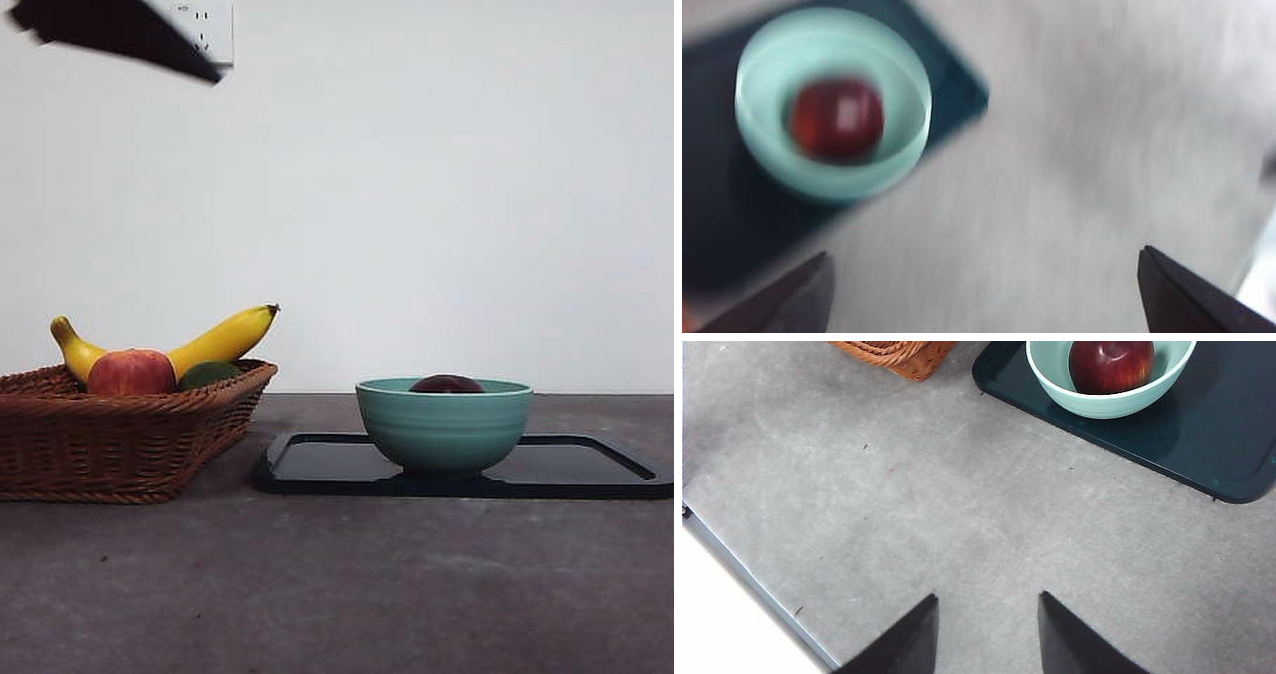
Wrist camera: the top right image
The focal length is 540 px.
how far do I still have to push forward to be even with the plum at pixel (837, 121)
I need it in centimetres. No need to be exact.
That'd be 23 centimetres.
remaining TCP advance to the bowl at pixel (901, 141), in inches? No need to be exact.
Something like 10 inches.
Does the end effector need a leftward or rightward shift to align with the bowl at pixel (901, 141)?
Left, as far as I can tell.
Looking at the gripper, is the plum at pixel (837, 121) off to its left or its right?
Left, no doubt.
